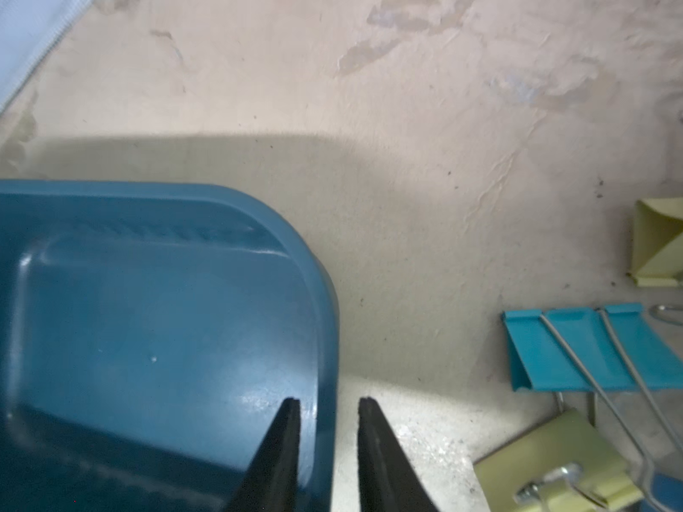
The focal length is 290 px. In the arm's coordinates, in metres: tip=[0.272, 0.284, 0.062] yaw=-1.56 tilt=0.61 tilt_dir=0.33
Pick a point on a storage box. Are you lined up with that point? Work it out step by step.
Storage box: pixel (123, 333)
Going straight down, the gripper lands at: (330, 417)
Gap right in the image ≈ -0.141 m
Gap up in the image ≈ 0.015 m
Image right, in the arm's axes = (cos(yaw), sin(yaw)) = (cos(-1.56), sin(-1.56)) = (0.011, -1.000)
Image up, in the arm's axes = (-sin(yaw), cos(yaw)) = (1.000, 0.011)
Move = gap right × image right + gap up × image up = -0.141 × (0.011, -1.000) + 0.015 × (1.000, 0.011) = (0.013, 0.141) m
Target = tip + move = (0.272, 0.284) + (0.013, 0.141) = (0.285, 0.425) m
Length of the move = √(0.013² + 0.141²) = 0.142 m
Lined up (within 0.02 m)? 0.142 ≥ 0.02, so no
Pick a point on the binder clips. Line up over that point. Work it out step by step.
Binder clips: pixel (588, 355)
Going straight down, the gripper lands at: (330, 417)
Gap right in the image ≈ 0.095 m
Gap up in the image ≈ 0.016 m
Image right, in the arm's axes = (cos(yaw), sin(yaw)) = (cos(-1.56), sin(-1.56)) = (0.011, -1.000)
Image up, in the arm's axes = (-sin(yaw), cos(yaw)) = (1.000, 0.011)
Move = gap right × image right + gap up × image up = 0.095 × (0.011, -1.000) + 0.016 × (1.000, 0.011) = (0.017, -0.095) m
Target = tip + move = (0.272, 0.284) + (0.017, -0.095) = (0.289, 0.189) m
Length of the move = √(0.017² + (-0.095)²) = 0.097 m
Lined up already (within 0.02 m)? 0.097 ≥ 0.02, so no
